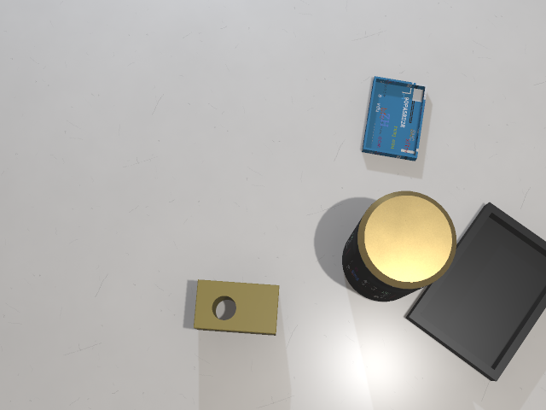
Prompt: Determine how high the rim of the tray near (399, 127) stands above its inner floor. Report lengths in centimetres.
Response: 0.8

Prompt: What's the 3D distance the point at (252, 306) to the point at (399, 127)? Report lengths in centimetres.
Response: 20.0

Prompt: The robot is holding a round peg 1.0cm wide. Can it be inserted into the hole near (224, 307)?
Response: yep

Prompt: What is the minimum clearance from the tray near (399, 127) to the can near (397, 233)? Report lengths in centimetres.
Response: 5.6

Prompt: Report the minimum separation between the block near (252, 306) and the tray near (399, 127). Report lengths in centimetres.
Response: 13.5

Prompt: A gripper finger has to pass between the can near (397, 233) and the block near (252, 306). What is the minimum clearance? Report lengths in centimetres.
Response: 5.4

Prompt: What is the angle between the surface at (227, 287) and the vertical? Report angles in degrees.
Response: 90

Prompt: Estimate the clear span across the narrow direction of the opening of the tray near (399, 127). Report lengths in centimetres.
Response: 4.2

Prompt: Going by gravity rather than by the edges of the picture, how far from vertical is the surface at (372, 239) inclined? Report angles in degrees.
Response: 90

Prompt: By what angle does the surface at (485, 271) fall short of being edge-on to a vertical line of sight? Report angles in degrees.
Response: 90

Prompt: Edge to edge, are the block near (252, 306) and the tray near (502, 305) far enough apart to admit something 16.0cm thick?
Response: nope

